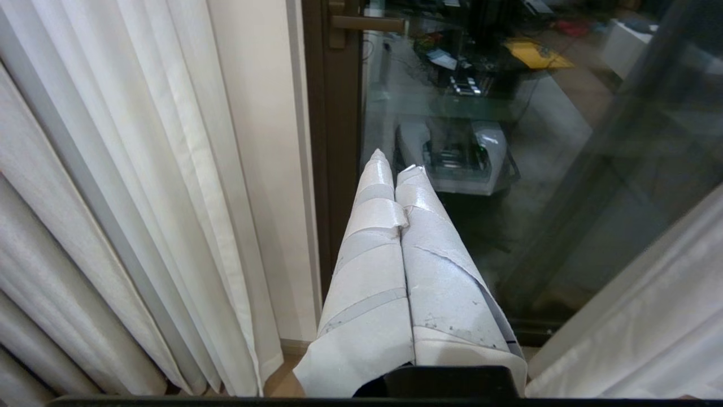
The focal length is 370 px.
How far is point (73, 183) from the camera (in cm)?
55.8
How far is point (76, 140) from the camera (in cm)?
51.2
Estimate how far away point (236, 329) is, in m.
0.86
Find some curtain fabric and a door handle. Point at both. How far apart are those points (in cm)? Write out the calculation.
Curtain fabric: at (111, 61), depth ≈ 43.9 cm
Door handle: at (342, 21), depth ≈ 56.9 cm
Offset in the image plane ≈ 29.8 cm
Depth offset = 56.9 - 43.9 = 13.0 cm
Straight-line distance = sqrt(offset in the image plane^2 + depth offset^2) = sqrt(29.8^2 + 13.0^2) = 32.5 cm
